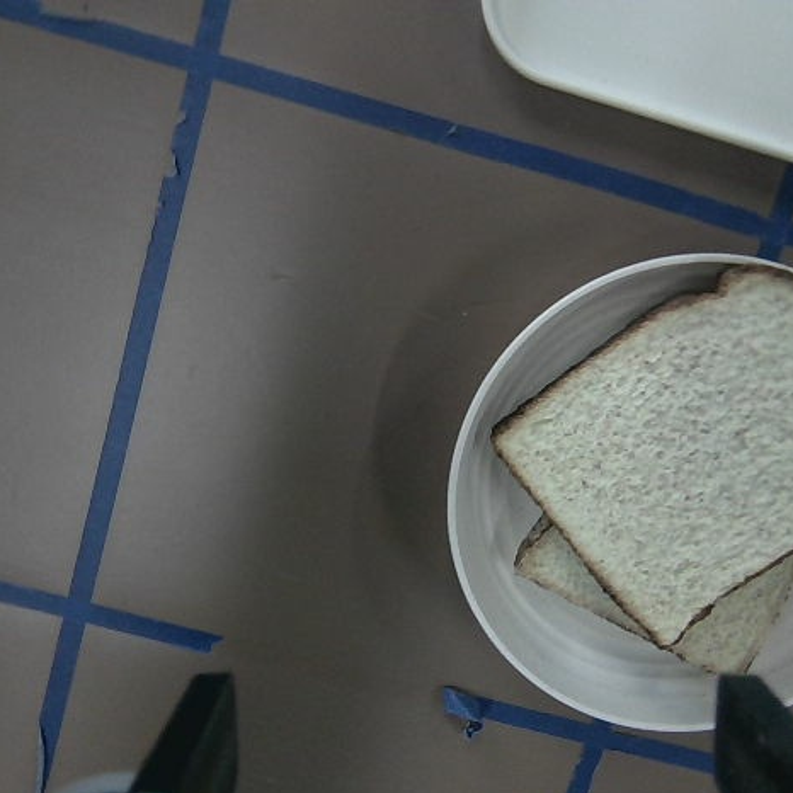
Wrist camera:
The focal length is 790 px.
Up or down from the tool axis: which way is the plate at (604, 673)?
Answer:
You'd move down.
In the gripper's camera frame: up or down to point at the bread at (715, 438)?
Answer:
Up from the camera's view.
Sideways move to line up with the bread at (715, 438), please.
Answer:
My estimate is 105 millimeters right.
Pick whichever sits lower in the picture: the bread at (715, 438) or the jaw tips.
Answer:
In the picture, the jaw tips appear lower than the bread at (715, 438).
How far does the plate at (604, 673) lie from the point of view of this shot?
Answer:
Depth: 333 millimeters.
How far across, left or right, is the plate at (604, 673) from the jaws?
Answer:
71 millimeters right, roughly.
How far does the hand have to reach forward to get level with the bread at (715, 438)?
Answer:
Approx. 144 millimeters.
